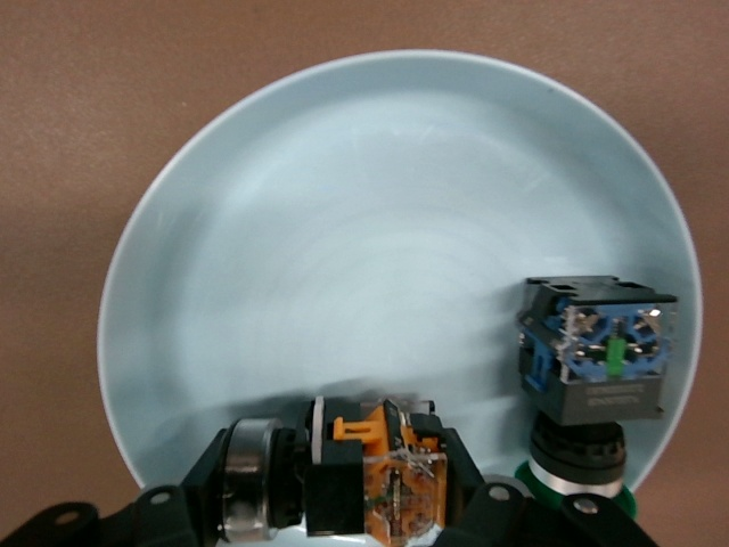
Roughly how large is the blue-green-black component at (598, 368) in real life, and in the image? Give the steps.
True size ≈ 4.7 cm
Edges: (598, 276), (598, 423)
Size in the image = 423 - 276 = 147 px
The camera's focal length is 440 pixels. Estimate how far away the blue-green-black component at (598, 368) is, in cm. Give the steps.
Distance = focal length × true size / size in the image = 440 × 4.7 / 147 = 14.1 cm
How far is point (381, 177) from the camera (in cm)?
13.8
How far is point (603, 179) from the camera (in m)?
0.138
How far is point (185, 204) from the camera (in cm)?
12.8
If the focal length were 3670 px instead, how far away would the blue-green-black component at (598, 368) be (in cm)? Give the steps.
Distance = focal length × true size / size in the image = 3670 × 4.7 / 147 = 117.3 cm
